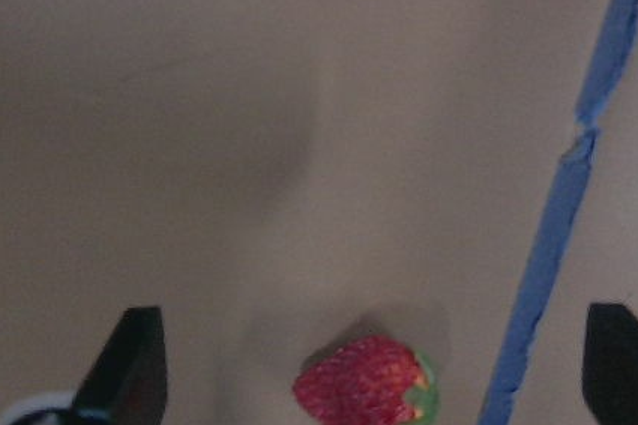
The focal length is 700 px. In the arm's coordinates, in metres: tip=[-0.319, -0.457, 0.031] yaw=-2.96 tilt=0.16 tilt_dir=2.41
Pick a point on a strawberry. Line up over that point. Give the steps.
Strawberry: pixel (371, 395)
Spot straight below the gripper: (353, 262)
Gap right in the image ≈ 0.001 m
Gap up in the image ≈ -0.026 m
Image right, in the arm's axes = (cos(yaw), sin(yaw)) = (cos(-2.96), sin(-2.96)) = (-0.984, -0.181)
Image up, in the arm's axes = (-sin(yaw), cos(yaw)) = (0.181, -0.984)
Move = gap right * image right + gap up * image up = 0.001 * (-0.984, -0.181) + (-0.026) * (0.181, -0.984) = (-0.006, 0.025) m
New position = tip + move = (-0.319, -0.457) + (-0.006, 0.025) = (-0.325, -0.432) m
Length of the move = sqrt((-0.006)^2 + 0.025^2) = 0.026 m
Already lined up (within 0.02 m)? 0.026 >= 0.02, so no
